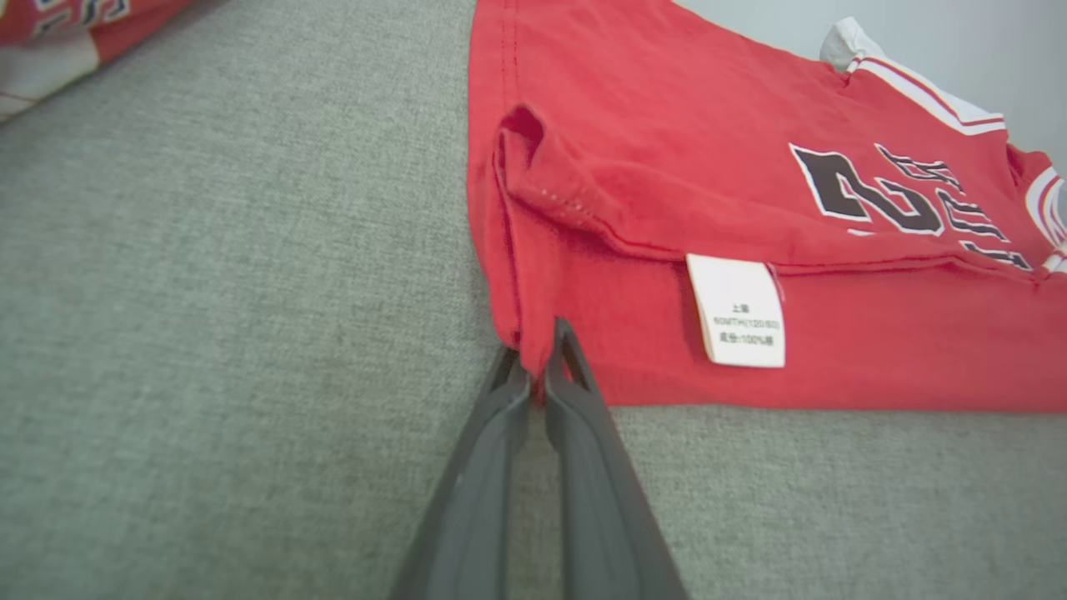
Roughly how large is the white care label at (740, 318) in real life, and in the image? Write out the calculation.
Real size ≈ 3.1 cm
Endpoints: (728, 259), (751, 366)
Apparent size = √((751 − 728)² + (366 − 259)²) = 109 px
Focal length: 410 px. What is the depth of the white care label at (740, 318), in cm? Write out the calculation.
Distance from the camera = focal length × real size / apparent size = 410 × 3.1 / 109 = 11.7 cm
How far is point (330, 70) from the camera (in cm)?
12.4
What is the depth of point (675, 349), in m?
0.11
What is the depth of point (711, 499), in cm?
9.3
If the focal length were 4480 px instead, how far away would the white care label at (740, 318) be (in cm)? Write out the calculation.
Distance from the camera = focal length × real size / apparent size = 4480 × 3.1 / 109 = 127.4 cm
